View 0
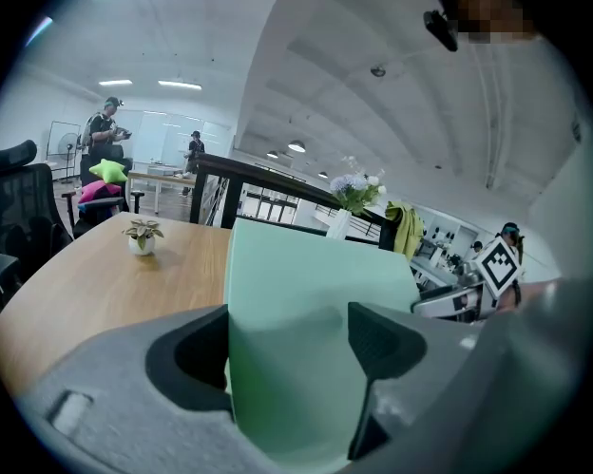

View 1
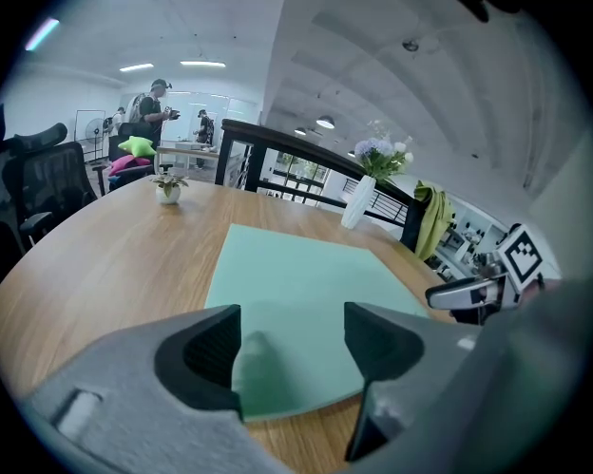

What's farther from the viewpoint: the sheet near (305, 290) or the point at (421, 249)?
the point at (421, 249)
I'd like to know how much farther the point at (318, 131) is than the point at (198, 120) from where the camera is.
2.537m
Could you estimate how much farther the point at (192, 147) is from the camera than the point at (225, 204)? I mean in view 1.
0.923m
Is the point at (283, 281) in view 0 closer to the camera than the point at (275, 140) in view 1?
yes
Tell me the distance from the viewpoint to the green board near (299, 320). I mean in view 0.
0.085m
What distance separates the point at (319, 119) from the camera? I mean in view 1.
3.148m
